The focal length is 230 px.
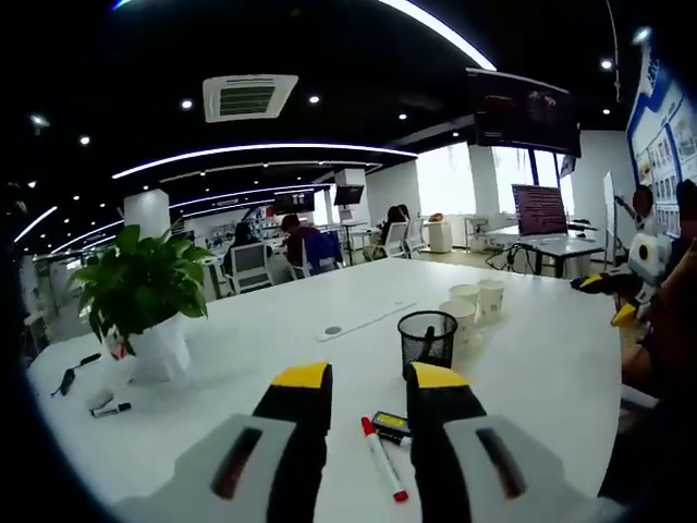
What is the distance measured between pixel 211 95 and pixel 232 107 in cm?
37.7

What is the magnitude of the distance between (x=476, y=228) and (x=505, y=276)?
14.113ft

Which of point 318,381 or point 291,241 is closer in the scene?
point 318,381

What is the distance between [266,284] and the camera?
8.487 feet

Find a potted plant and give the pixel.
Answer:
[145,294]

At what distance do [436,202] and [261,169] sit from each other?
173.93 inches

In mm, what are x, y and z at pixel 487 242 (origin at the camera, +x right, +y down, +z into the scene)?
(2615, -471, 4357)

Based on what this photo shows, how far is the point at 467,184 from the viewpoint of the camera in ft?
14.908

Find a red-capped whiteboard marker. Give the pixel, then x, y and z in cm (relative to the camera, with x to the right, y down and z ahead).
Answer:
(383,460), at (2.2, 21.3, 18.2)

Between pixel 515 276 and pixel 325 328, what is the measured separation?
70.7cm

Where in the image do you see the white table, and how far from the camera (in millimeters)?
(545, 361), 282 millimeters

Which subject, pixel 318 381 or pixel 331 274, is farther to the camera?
pixel 331 274

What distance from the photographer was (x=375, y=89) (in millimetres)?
2539

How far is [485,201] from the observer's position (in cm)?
429.7

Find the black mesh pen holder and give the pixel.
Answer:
(427, 338)

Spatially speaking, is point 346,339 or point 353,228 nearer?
point 346,339

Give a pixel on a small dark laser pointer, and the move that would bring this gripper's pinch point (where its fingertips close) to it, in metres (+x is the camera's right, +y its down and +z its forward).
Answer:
(391,424), offset (0.036, 0.145, 0.107)

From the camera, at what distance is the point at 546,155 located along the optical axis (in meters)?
2.800

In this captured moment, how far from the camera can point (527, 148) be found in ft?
2.243

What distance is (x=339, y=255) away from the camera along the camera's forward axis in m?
2.578

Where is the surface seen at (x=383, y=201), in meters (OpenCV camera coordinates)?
(0.520, -1.660, 5.827)

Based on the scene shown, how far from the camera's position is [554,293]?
51.6cm
